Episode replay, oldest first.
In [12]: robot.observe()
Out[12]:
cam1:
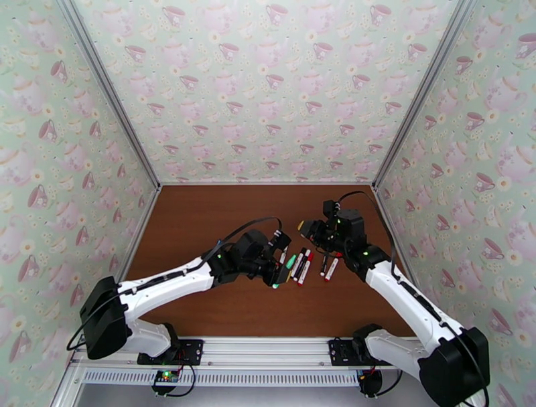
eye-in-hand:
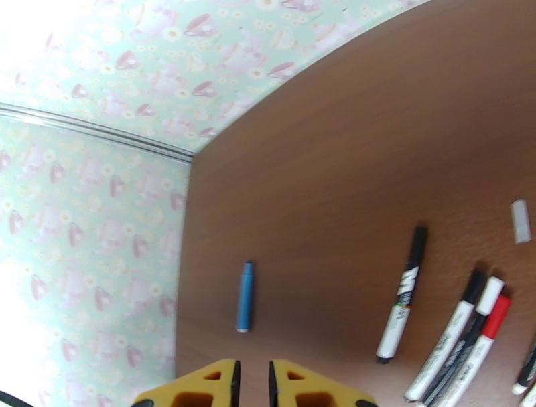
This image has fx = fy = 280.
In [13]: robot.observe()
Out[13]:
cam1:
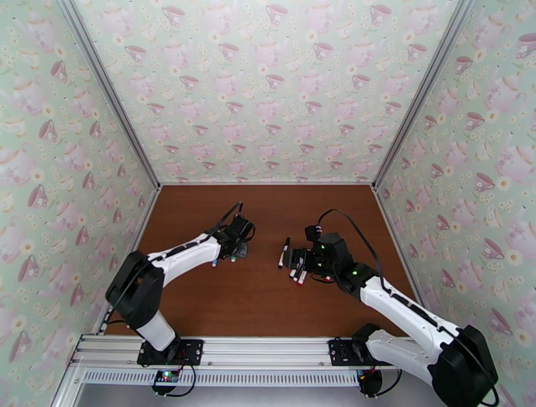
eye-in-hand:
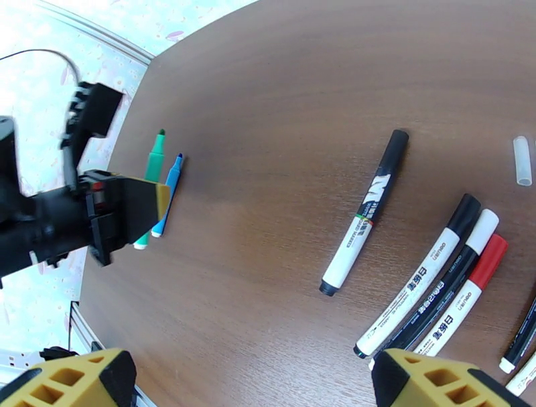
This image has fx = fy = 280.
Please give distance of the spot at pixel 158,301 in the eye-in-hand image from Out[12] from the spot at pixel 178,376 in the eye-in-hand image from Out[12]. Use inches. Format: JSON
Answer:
{"value_in": 9.0}
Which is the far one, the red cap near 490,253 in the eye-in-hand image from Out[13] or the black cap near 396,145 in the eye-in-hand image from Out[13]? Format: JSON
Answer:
{"value": "black cap"}
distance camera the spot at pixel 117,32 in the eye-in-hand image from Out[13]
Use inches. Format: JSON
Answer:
{"value_in": 21.8}
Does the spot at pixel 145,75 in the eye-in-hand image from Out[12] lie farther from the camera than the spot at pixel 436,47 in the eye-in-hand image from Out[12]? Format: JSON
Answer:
{"value": true}
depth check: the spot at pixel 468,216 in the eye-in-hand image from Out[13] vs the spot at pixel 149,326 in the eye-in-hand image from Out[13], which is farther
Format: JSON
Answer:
{"value": "spot at pixel 149,326 in the eye-in-hand image from Out[13]"}
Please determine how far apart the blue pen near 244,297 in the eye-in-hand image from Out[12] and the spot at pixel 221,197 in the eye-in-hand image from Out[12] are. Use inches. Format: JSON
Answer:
{"value_in": 9.7}
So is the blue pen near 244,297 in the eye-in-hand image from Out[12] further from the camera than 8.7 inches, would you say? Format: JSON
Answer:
{"value": true}
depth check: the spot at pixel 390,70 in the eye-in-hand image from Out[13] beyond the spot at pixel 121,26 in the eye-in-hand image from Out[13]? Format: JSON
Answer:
{"value": false}
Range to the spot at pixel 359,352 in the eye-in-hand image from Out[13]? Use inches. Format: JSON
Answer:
{"value_in": 7.2}
